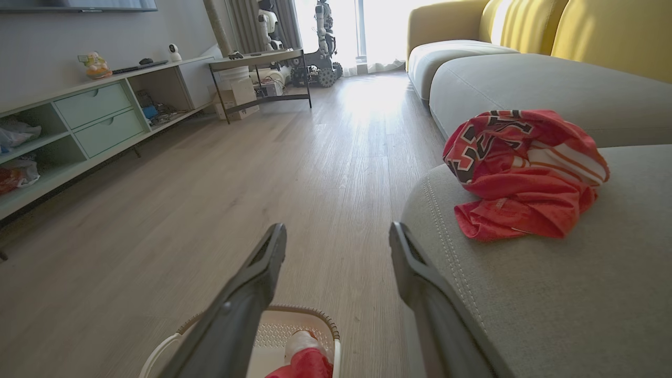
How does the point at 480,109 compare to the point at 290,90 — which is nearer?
the point at 480,109

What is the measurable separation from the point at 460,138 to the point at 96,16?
2.550 m

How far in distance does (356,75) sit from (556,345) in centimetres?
391.1

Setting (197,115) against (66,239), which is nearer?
(66,239)

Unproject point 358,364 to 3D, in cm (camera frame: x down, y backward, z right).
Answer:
(35.5, -52.8, 4.8)

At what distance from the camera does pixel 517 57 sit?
1.209 m

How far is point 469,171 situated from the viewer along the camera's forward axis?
31.0 cm

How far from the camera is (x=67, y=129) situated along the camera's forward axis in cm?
126.7

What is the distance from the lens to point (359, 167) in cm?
127.9

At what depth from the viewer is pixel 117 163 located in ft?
6.052

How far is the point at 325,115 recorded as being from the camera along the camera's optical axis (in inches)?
85.82

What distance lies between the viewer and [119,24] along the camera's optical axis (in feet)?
6.231

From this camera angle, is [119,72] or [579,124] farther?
[119,72]

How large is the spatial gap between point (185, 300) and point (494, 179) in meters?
0.801

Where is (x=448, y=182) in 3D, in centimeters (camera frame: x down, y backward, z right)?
(-1.0, -41.8, 18.2)

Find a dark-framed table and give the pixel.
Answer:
(258, 60)

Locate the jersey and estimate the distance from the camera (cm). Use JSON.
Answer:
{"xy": [520, 168], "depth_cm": 28.9}

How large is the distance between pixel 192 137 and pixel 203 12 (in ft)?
5.537

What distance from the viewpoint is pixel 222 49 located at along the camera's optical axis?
2.716m
